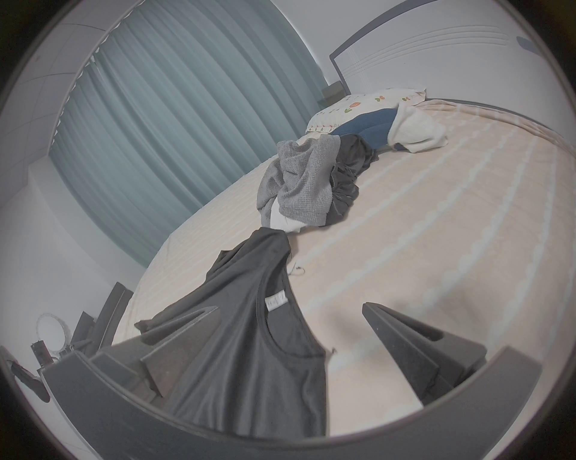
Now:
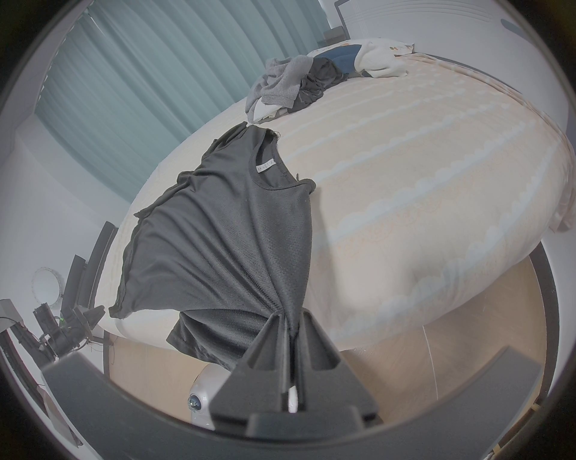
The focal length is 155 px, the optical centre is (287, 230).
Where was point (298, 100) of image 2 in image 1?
[332, 212]
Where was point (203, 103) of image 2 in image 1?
[212, 174]
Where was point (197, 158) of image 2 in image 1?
[203, 263]
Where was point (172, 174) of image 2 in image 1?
[178, 268]
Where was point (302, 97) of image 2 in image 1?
[337, 206]
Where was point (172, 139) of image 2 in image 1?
[183, 209]
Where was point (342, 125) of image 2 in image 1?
[419, 289]
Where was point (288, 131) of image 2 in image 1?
[330, 282]
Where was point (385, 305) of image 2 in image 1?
out of view
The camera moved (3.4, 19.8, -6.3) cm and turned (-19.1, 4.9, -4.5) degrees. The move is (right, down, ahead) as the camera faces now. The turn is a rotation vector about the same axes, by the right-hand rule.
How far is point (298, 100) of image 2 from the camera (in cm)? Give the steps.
Same point in image 1: (332, 212)
Lens distortion: too large to triangulate
Depth ≈ 29.7 cm
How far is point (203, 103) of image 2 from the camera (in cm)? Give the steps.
Same point in image 1: (212, 174)
Lens distortion: too large to triangulate
Depth ≈ 109.7 cm
